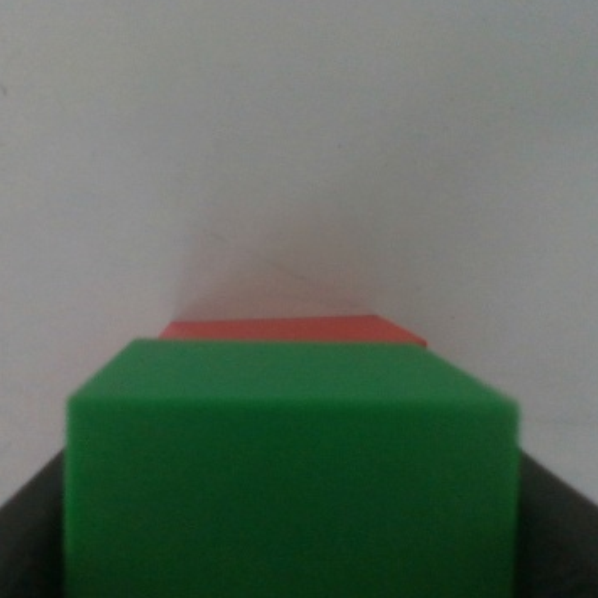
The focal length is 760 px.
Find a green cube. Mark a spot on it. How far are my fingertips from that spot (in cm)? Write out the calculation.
Where the fingertips would meet: at (298, 481), depth ≈ 11.9 cm
Green cube: at (290, 470), depth ≈ 8.1 cm
Forward = object depth - fingertip depth = 8.1 - 11.9 = -3.8 cm
Right of the fingertips ≈ -0.2 cm
Down from the fingertips ≈ -1.0 cm
Straight-line distance = sqrt(forward^2 + right^2 + down^2) = sqrt((-3.8)^2 + (-0.2)^2 + (-1.0)^2) = 3.9 cm
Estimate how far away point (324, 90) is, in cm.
17.3
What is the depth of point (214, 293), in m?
0.176
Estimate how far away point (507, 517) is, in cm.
9.1
